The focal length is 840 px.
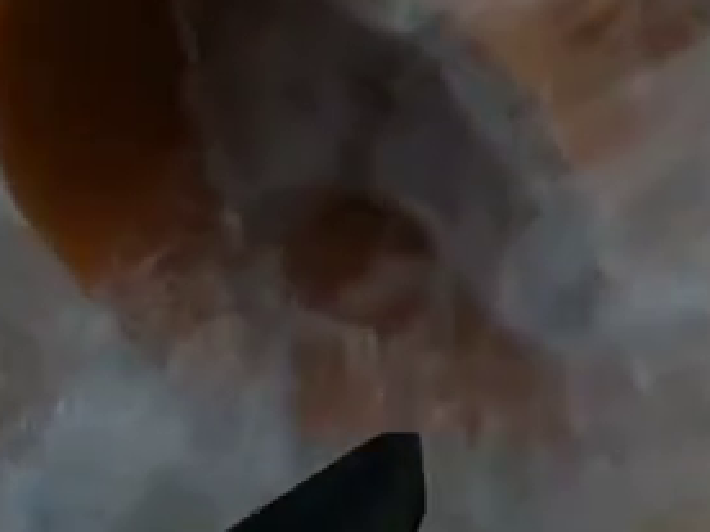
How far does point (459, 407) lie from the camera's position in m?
0.151

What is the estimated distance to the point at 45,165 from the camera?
141 mm

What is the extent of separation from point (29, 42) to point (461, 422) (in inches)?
3.55

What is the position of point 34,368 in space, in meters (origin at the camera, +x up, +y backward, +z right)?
(-0.019, -0.163, -0.057)

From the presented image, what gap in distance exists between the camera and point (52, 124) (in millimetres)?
140

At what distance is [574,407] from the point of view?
0.151 metres

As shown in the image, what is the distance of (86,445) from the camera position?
152 mm

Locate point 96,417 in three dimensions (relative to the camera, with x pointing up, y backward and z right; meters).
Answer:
(-0.027, -0.156, -0.044)

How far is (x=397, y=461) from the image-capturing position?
92 mm

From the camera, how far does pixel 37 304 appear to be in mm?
173

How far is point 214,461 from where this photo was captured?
0.149 metres

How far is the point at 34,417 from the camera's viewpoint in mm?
157

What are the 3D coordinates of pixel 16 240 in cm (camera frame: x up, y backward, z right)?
(0.5, -18.4, -6.7)
